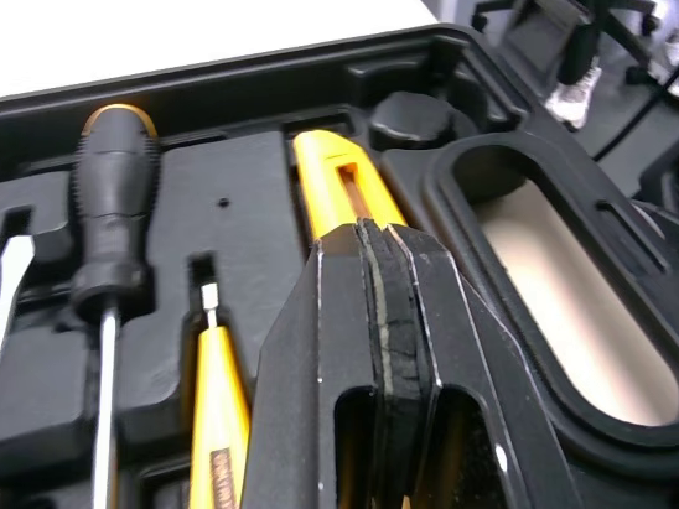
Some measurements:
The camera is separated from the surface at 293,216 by 15.4 cm.
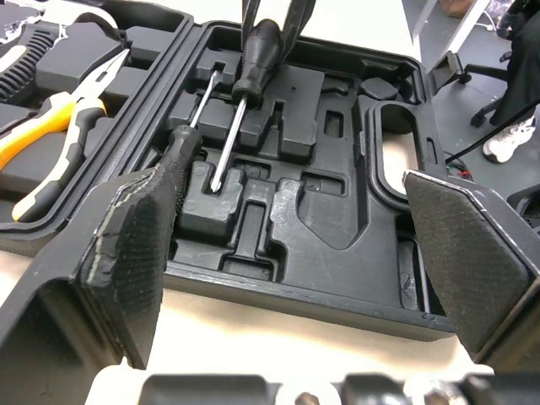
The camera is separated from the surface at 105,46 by 24.4 cm.
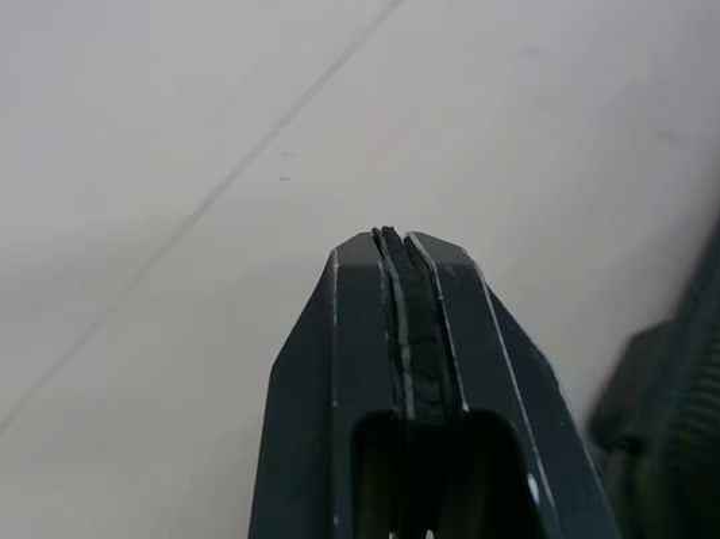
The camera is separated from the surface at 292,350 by 6.3 cm.
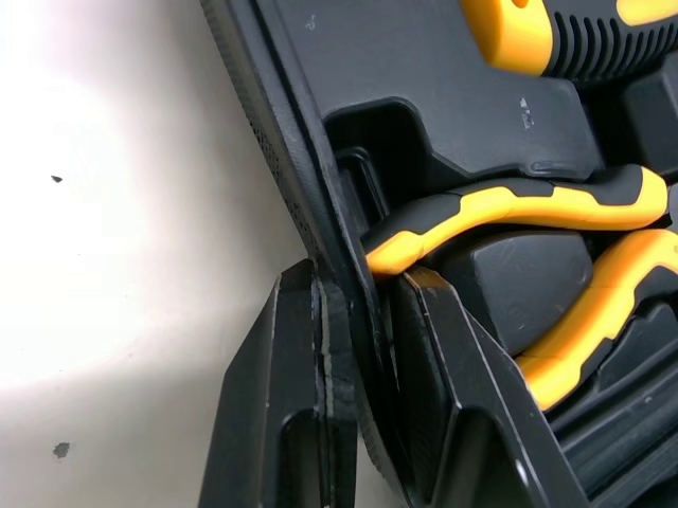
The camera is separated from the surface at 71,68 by 10.1 cm.
